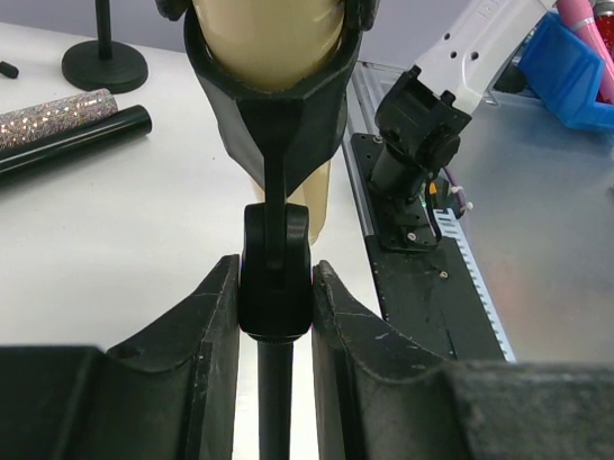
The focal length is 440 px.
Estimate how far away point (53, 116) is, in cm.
46.3
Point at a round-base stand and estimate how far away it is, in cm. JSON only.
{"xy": [123, 73], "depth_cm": 57.4}
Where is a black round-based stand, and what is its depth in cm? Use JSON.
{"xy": [98, 63], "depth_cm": 57.4}
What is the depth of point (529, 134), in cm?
72.4
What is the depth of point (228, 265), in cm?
13.4
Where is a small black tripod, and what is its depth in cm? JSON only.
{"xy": [10, 71], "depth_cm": 53.3}
